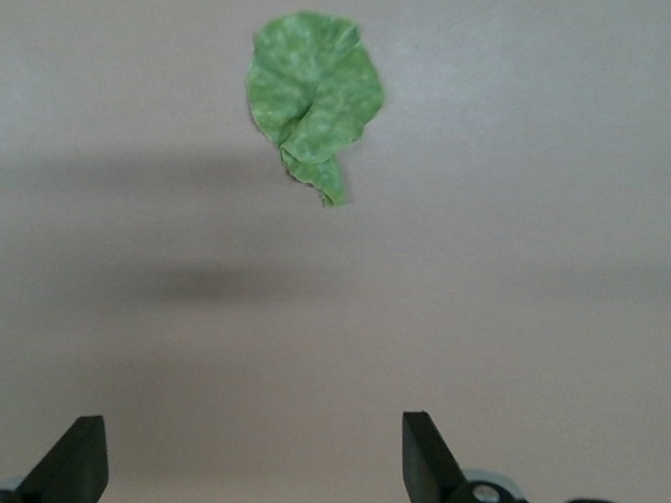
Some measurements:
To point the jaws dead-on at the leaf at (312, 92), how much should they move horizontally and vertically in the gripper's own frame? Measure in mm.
right by 31 millimetres and up by 144 millimetres
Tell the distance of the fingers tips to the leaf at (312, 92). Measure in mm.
285 millimetres
